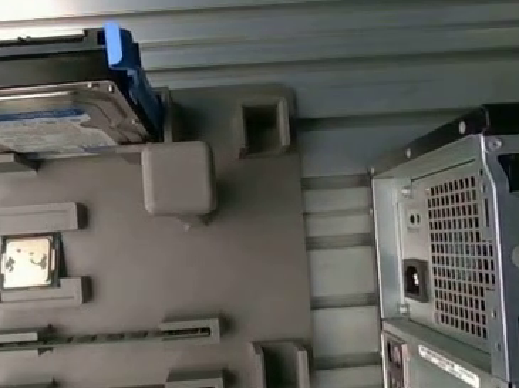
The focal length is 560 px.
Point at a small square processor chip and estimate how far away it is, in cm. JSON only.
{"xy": [29, 266], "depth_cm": 35.3}
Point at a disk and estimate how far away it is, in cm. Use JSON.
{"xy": [33, 118], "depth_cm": 26.1}
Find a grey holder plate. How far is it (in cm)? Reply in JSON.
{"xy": [212, 282], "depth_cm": 36.5}
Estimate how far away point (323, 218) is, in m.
0.38
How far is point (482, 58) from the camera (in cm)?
38.1
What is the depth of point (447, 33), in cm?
38.1
